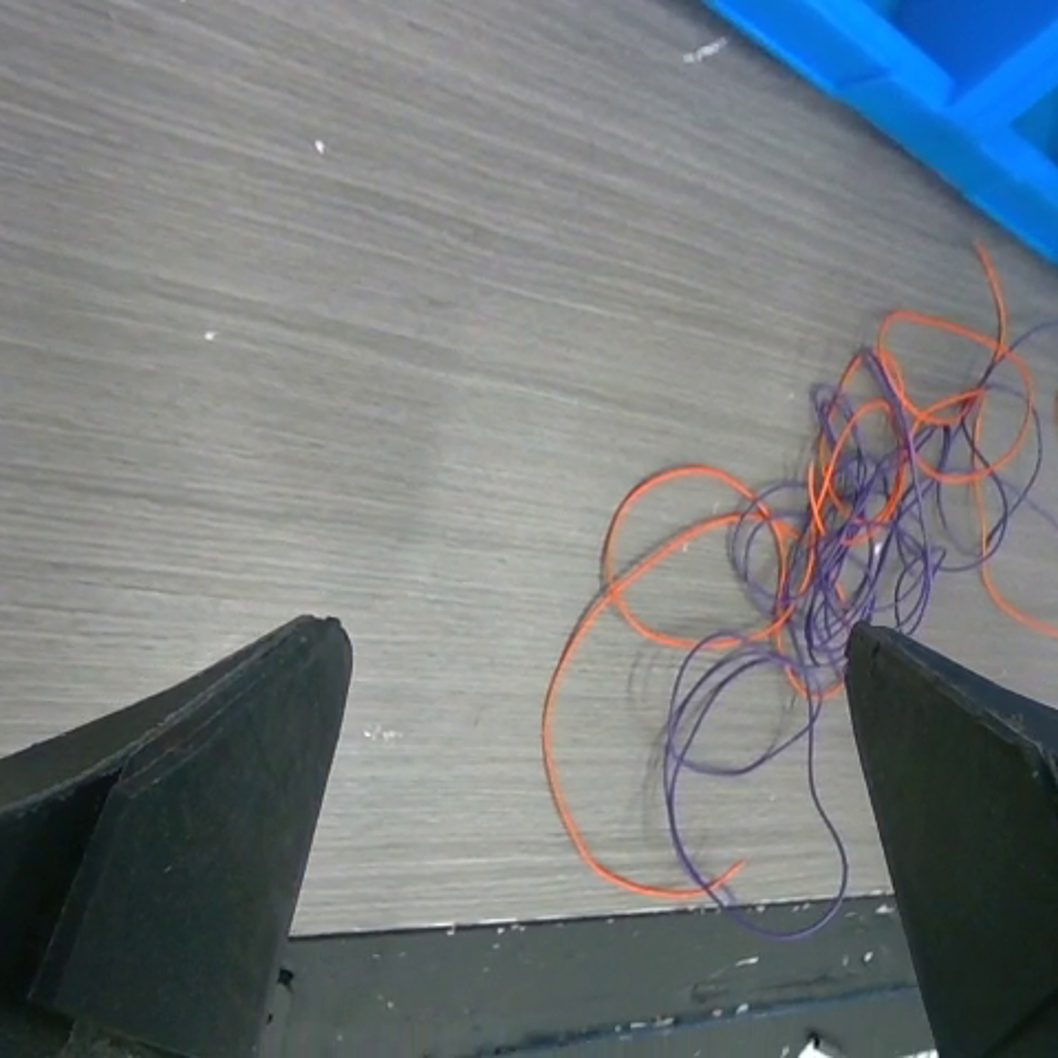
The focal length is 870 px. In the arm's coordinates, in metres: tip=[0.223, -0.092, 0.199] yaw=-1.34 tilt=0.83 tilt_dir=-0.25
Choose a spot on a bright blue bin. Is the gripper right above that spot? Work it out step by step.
Bright blue bin: pixel (973, 87)
Where the gripper would land: (364, 509)
Offset right in the picture ≈ 0.216 m
Offset up in the picture ≈ 0.156 m
Picture right, in the arm's axes = (cos(yaw), sin(yaw)) = (cos(-1.34), sin(-1.34)) = (0.229, -0.973)
Picture up, in the arm's axes = (-sin(yaw), cos(yaw)) = (0.973, 0.229)
Move = offset right × picture right + offset up × picture up = 0.216 × (0.229, -0.973) + 0.156 × (0.973, 0.229) = (0.201, -0.174) m
Target = tip + move = (0.223, -0.092) + (0.201, -0.174) = (0.424, -0.266) m
Length of the move = √(0.201² + (-0.174)²) = 0.266 m
Lined up (within 0.02 m)? 0.266 ≥ 0.02, so no
